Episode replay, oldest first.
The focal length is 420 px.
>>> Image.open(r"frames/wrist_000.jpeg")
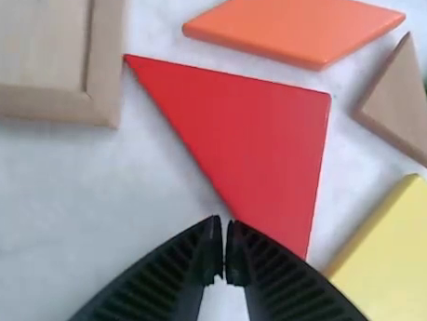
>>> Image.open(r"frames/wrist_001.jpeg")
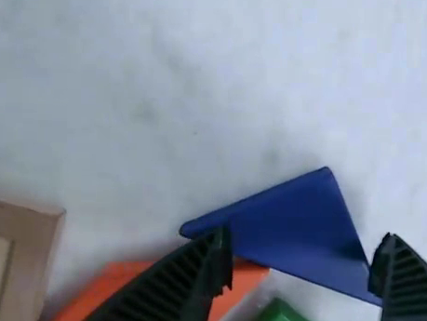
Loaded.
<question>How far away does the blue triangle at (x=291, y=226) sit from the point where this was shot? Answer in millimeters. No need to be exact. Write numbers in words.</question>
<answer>One hundred twenty-two millimetres.</answer>
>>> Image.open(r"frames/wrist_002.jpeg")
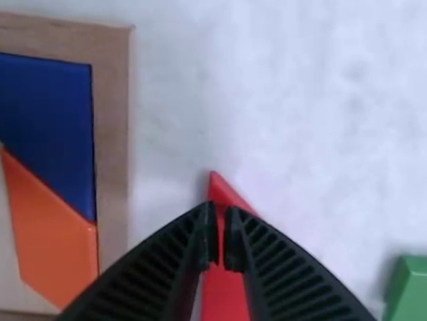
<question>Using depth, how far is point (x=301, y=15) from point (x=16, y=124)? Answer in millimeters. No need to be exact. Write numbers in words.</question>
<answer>Eighty-five millimetres.</answer>
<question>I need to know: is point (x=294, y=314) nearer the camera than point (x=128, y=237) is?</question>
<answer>Yes.</answer>
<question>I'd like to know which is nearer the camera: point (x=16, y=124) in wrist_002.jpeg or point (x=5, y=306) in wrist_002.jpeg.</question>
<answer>Point (x=16, y=124) in wrist_002.jpeg.</answer>
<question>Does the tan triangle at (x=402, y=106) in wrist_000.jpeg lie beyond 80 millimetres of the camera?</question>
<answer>Yes.</answer>
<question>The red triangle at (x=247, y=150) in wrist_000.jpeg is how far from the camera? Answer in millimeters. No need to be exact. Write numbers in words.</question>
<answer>One hundred fifty-seven millimetres.</answer>
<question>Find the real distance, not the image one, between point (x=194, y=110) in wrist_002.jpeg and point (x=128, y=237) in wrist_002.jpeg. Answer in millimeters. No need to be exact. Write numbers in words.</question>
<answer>Forty-eight millimetres.</answer>
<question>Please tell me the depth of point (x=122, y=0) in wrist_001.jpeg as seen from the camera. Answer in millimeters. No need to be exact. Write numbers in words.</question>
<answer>One hundred eighteen millimetres.</answer>
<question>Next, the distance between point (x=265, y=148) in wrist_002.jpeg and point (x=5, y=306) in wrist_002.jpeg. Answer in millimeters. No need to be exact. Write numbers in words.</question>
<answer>One hundred sixteen millimetres.</answer>
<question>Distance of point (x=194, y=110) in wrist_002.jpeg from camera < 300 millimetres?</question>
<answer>Yes.</answer>
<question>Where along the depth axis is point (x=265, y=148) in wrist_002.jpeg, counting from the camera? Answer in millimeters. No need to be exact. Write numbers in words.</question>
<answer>One hundred twenty-nine millimetres.</answer>
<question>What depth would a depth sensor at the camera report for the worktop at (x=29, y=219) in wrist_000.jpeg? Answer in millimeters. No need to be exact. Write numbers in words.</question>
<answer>One hundred fifty-seven millimetres.</answer>
